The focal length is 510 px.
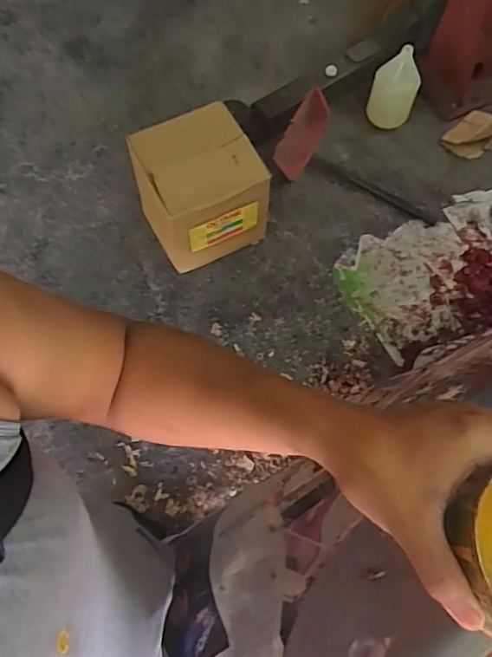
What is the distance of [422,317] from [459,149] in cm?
66.8

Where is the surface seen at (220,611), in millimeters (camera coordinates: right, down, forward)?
(-30, 328, 595)

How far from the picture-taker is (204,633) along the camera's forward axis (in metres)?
0.599

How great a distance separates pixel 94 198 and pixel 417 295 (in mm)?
1140

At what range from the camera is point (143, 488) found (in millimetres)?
1416

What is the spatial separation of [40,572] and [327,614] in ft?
0.741

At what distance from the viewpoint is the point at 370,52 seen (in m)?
1.771

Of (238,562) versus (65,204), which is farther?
(65,204)

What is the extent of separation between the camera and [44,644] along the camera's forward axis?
301mm

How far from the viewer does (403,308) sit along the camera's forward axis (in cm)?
162.2

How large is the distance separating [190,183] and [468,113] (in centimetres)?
110.5

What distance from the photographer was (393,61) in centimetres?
167.0

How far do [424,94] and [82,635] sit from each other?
6.972 feet

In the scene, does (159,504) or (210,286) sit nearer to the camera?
(159,504)

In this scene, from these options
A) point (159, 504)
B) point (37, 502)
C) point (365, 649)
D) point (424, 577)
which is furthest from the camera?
point (159, 504)

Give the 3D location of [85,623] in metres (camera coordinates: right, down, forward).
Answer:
(-0.106, 0.194, 0.338)

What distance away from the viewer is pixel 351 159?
1809 mm

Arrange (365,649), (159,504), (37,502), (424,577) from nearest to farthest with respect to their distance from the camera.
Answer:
(424,577), (37,502), (365,649), (159,504)

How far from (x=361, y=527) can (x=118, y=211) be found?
155.5 cm

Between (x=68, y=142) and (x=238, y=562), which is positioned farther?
(x=68, y=142)

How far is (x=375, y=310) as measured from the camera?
161.1 cm

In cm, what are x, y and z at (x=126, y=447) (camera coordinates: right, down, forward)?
(-33.9, 33.6, 145.1)

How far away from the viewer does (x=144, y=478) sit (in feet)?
4.690
